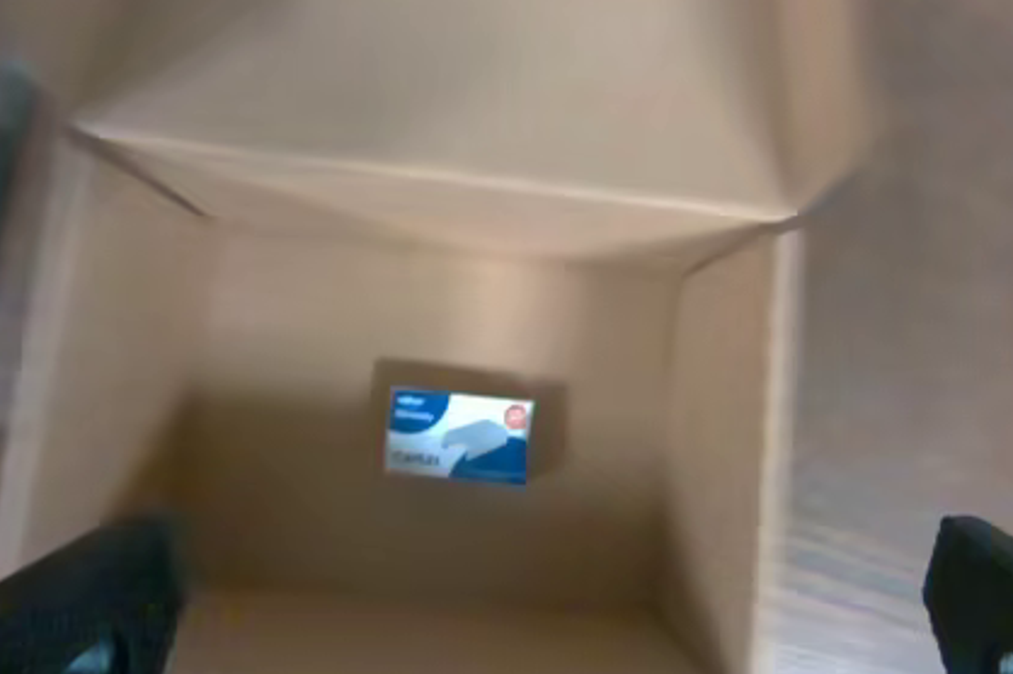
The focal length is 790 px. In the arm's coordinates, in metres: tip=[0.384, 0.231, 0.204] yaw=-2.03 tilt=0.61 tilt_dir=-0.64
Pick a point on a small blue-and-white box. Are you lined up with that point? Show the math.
Small blue-and-white box: at (461, 432)
Going straight down, the gripper lands at: (494, 445)
Offset right in the image ~ -0.012 m
Offset up in the image ~ 0.005 m
Image right, in the arm's axes = (cos(yaw), sin(yaw)) = (cos(-2.03), sin(-2.03)) = (-0.443, -0.896)
Image up, in the arm's axes = (-sin(yaw), cos(yaw)) = (0.896, -0.443)
Move = offset right * image right + offset up * image up = -0.012 * (-0.443, -0.896) + 0.005 * (0.896, -0.443) = (0.010, 0.009) m
Goal = tip + move = (0.384, 0.231) + (0.010, 0.009) = (0.394, 0.240) m
Distance to move = sqrt(0.010**2 + 0.009**2) = 0.013 m
Lined up (within 0.02 m)? 0.013 < 0.02, so yes
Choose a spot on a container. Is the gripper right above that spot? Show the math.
Container: at (444, 117)
Going straight down, the gripper lands at: (494, 445)
Offset right in the image ~ -0.019 m
Offset up in the image ~ 0.098 m
Image right, in the arm's axes = (cos(yaw), sin(yaw)) = (cos(-2.03), sin(-2.03)) = (-0.443, -0.896)
Image up, in the arm's axes = (-sin(yaw), cos(yaw)) = (0.896, -0.443)
Move = offset right * image right + offset up * image up = -0.019 * (-0.443, -0.896) + 0.098 * (0.896, -0.443) = (0.096, -0.026) m
Goal = tip + move = (0.384, 0.231) + (0.096, -0.026) = (0.480, 0.205) m
Distance to move = sqrt(0.096**2 + (-0.026)**2) = 0.099 m
Lined up (within 0.02 m)? 0.099 >= 0.02, so no
